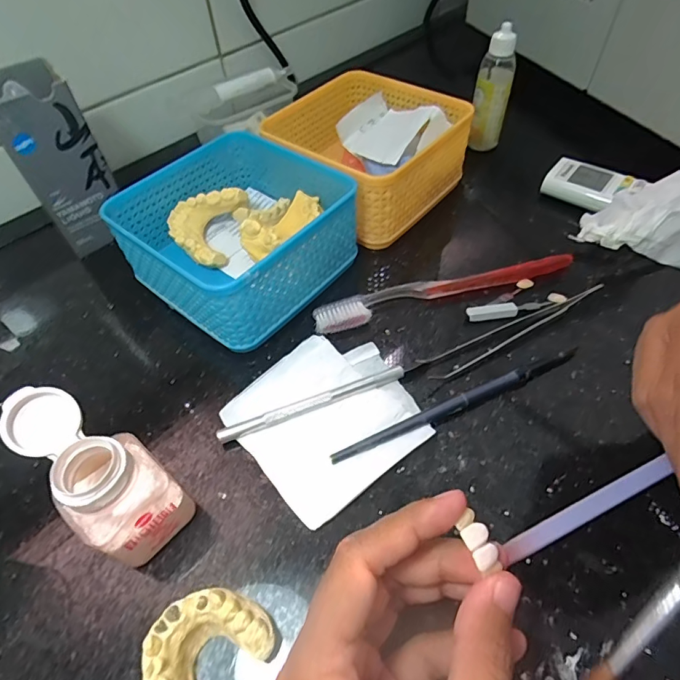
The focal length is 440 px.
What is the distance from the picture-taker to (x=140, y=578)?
21.6cm

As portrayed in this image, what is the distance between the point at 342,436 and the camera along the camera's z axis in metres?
0.250

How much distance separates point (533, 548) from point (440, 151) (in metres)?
0.269

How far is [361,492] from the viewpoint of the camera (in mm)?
235

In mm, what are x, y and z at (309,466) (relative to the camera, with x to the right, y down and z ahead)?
(-17, 69, 241)

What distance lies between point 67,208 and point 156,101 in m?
0.164

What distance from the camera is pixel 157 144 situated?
47.2cm

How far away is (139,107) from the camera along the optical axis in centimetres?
43.3

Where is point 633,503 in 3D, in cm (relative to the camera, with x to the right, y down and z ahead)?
(14.9, 8.3, 22.5)

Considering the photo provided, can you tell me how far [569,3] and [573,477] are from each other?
0.474 m

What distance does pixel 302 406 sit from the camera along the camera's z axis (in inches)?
10.26

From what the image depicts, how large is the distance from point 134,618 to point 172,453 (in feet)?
0.264

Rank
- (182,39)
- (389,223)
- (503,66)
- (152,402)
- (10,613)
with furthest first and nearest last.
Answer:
(182,39) → (503,66) → (389,223) → (152,402) → (10,613)

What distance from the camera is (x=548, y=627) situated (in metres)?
0.197

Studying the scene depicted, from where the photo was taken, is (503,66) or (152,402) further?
(503,66)

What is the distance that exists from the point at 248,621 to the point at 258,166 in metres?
0.311

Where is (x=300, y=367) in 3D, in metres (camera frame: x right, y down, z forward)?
(-0.024, 0.017, 0.271)

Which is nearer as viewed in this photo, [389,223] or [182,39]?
[389,223]

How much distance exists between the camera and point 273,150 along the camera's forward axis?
0.335 meters

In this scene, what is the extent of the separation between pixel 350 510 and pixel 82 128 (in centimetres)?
30.8

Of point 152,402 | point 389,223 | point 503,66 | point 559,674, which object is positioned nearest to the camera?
point 559,674

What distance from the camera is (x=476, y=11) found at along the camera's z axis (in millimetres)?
558

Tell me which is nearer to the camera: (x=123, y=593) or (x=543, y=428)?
(x=123, y=593)
